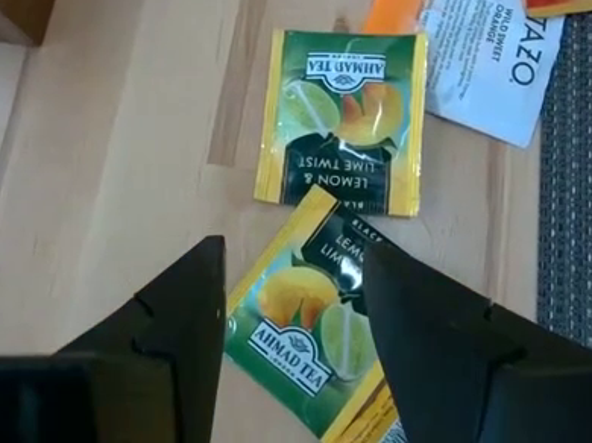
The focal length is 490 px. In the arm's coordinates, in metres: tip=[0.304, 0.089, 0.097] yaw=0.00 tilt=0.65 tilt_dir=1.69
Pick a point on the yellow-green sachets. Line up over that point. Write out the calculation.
Yellow-green sachets: at (346, 123)
Going straight down, the gripper lands at: (303, 288)
Offset right in the picture ≈ 0.019 m
Offset up in the picture ≈ 0.066 m
Picture right, in the arm's axes = (cos(yaw), sin(yaw)) = (cos(0.00), sin(0.00)) = (1.000, 0.000)
Picture up, in the arm's axes = (-sin(yaw), cos(yaw)) = (0.000, 1.000)
Move = offset right × picture right + offset up × picture up = 0.019 × (1.000, 0.000) + 0.066 × (0.000, 1.000) = (0.019, 0.066) m
Goal = tip + move = (0.304, 0.089) + (0.019, 0.066) = (0.323, 0.155) m
Distance to move = √(0.019² + 0.066²) = 0.069 m
Lined up before the move (within 0.02 m)? 0.069 ≥ 0.02, so no
